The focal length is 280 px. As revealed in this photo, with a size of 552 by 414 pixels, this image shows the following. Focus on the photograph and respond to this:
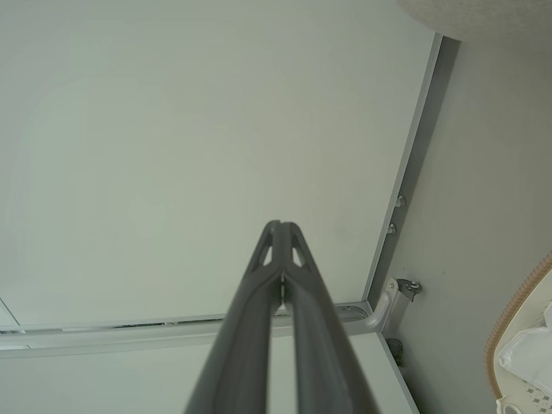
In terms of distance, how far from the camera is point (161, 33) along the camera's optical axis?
0.503 metres

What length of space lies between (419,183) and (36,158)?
2.947 ft

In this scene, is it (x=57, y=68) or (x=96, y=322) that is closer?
(x=57, y=68)

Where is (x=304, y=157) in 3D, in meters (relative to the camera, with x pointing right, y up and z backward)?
(0.067, 0.117, -0.665)

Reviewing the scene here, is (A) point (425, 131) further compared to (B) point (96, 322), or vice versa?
(B) point (96, 322)

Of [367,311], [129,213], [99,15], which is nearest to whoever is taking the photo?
[99,15]

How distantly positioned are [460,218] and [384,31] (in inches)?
16.35

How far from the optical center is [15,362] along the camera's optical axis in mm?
696

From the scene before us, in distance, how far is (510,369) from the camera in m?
0.360

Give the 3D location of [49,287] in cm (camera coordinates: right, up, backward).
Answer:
(-61.0, -21.7, -73.5)

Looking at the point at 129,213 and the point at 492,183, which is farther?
the point at 129,213

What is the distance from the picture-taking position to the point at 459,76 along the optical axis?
59.6 cm

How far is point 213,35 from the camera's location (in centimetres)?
51.9

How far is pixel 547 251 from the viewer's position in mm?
428

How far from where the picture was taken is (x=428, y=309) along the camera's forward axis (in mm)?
720

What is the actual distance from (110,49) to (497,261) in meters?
0.813

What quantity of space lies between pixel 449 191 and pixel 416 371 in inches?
19.92

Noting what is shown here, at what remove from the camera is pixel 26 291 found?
0.729 meters

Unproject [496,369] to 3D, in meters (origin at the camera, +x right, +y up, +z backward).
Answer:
(0.295, -0.218, -0.370)

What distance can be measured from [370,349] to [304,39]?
2.601 ft

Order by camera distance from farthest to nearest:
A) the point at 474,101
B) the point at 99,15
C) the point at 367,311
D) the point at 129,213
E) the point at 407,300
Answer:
the point at 367,311 → the point at 407,300 → the point at 129,213 → the point at 474,101 → the point at 99,15

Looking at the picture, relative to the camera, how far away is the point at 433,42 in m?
0.565

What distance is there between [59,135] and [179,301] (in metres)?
0.528
